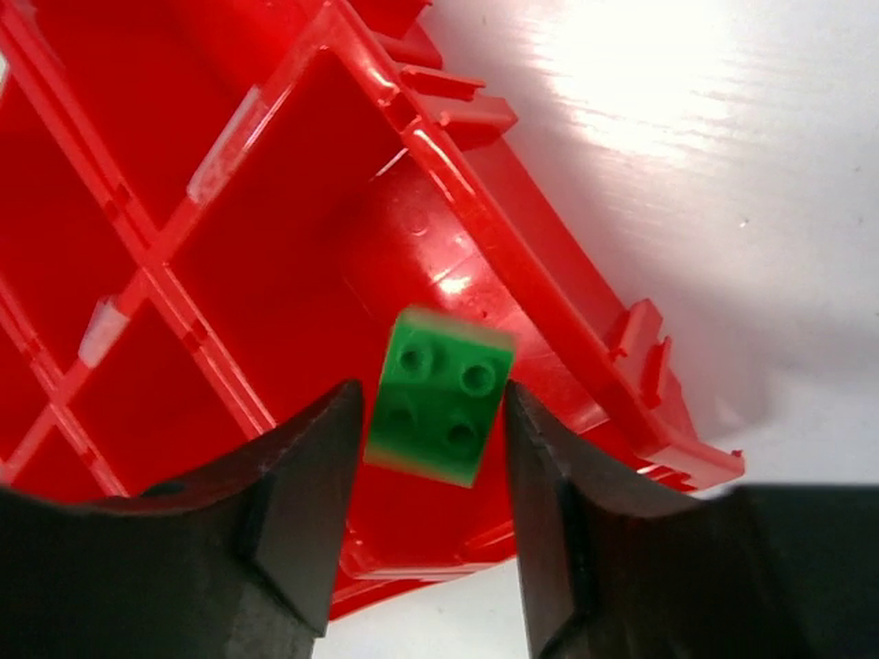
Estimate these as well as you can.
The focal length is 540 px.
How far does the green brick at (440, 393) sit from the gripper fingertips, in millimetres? The green brick at (440, 393) sits 11 millimetres from the gripper's fingertips.
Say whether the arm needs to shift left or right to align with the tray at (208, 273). Relative to my fingers, the tray at (208, 273) is on my left.
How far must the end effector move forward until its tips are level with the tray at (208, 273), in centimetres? Along the tool axis, the tray at (208, 273) sits beyond the tool tip by 5.7 centimetres.
